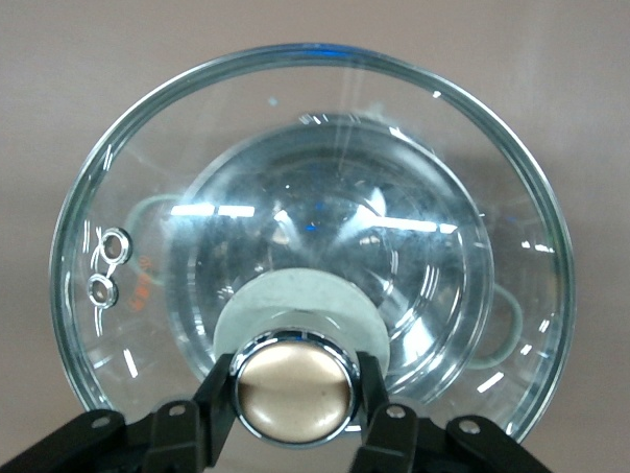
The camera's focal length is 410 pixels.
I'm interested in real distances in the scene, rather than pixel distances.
The segment joining the spot at pixel column 253, row 131 and the spot at pixel column 513, row 412 has a length of 25.3 centimetres.
The estimated depth of the spot at pixel column 168, row 457 from the camera is 8.9 centimetres.
The spot at pixel column 464, row 228 lies at roughly 22.6 centimetres from the camera.
The spot at pixel column 290, row 203 lies at roughly 24.0 centimetres from the camera.
Relative to the camera, the spot at pixel column 605, row 227 sits at a depth of 40.9 centimetres.
